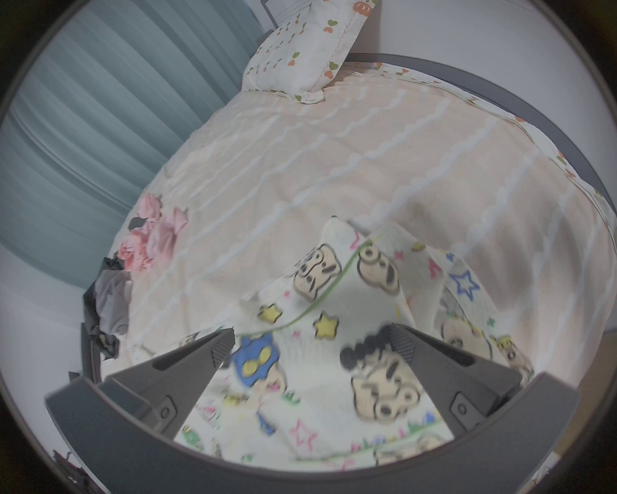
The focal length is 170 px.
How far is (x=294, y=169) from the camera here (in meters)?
0.223

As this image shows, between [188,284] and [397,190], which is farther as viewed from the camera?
[188,284]

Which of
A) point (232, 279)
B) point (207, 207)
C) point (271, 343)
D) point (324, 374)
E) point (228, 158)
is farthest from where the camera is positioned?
point (228, 158)

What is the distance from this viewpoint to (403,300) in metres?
0.089

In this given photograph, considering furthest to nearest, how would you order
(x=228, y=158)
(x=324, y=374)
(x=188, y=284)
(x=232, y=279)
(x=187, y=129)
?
(x=187, y=129), (x=228, y=158), (x=188, y=284), (x=232, y=279), (x=324, y=374)

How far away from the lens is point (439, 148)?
0.507 ft

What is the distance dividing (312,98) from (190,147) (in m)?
0.586

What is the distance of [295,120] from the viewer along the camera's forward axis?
0.935 feet

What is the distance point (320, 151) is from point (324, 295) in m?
0.198

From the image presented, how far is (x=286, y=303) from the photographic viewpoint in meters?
0.149

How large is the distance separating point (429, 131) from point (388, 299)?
23.7cm

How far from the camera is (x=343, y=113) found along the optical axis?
9.56 inches

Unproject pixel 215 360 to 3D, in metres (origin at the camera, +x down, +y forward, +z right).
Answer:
(0.058, 0.068, -0.047)

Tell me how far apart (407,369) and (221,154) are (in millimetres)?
495

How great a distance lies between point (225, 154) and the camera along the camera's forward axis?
343 mm

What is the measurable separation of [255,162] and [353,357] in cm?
31.2

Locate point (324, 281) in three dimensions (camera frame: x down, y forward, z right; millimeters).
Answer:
(27, 130, 13)

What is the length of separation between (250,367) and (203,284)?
15.4 centimetres

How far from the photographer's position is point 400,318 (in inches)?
3.37

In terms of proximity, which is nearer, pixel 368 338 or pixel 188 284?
pixel 368 338

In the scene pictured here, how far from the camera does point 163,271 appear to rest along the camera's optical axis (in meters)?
0.278

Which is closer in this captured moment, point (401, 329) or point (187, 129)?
point (401, 329)

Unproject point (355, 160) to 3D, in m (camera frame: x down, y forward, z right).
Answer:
(-0.108, 0.190, 0.060)
